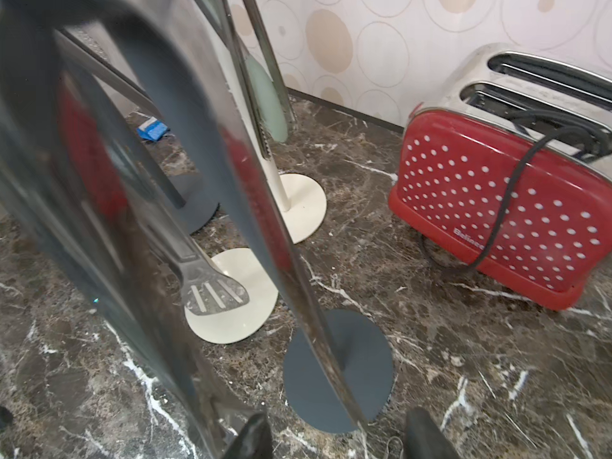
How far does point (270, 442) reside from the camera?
9.5 cm

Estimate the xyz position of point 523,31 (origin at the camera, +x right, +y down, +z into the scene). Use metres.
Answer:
(0.290, -0.245, 0.406)

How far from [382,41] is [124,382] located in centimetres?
62.2

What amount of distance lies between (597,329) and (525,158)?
0.252 meters

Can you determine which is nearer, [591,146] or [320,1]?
[591,146]

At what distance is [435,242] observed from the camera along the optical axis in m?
0.447

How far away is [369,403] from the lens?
1.187 ft

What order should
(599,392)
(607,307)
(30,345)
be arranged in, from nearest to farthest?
1. (599,392)
2. (607,307)
3. (30,345)

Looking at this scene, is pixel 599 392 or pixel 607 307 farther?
pixel 607 307

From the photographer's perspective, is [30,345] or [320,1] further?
[320,1]

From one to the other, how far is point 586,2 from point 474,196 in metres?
0.250

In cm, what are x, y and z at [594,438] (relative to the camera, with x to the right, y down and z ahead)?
(31.0, 20.9, 30.1)

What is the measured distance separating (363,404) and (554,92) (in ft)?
1.239

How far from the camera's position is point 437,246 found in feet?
1.494

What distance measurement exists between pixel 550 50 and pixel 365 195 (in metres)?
0.306

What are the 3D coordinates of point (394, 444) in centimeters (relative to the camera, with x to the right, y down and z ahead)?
(10.0, 22.6, 33.9)

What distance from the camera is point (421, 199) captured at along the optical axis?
1.379 ft

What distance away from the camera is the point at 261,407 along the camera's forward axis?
388mm

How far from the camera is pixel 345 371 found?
1.266ft

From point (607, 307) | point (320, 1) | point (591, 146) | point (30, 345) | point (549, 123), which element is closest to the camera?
point (591, 146)

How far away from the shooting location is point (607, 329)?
0.352 meters

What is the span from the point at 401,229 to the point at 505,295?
0.167 meters

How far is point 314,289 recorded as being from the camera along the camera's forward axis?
0.458 m
